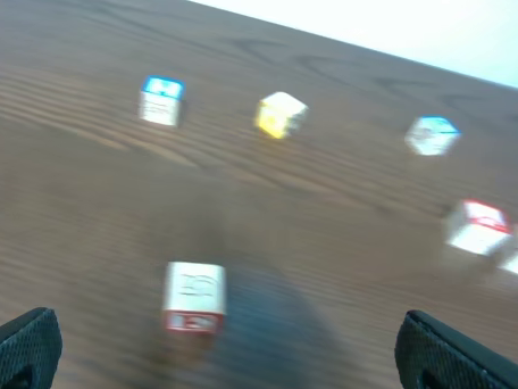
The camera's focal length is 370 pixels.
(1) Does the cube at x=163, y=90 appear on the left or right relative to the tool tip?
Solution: Left.
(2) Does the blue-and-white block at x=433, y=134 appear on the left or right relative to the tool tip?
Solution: Right.
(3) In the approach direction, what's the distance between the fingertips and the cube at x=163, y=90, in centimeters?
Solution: 26.1 centimeters.
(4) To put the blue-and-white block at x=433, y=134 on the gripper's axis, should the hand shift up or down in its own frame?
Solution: Down.
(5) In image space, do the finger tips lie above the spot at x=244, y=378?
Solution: Yes.
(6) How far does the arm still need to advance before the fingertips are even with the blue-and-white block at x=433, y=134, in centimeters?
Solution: 29.7 centimeters.
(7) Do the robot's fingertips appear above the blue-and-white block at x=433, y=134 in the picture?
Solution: No.
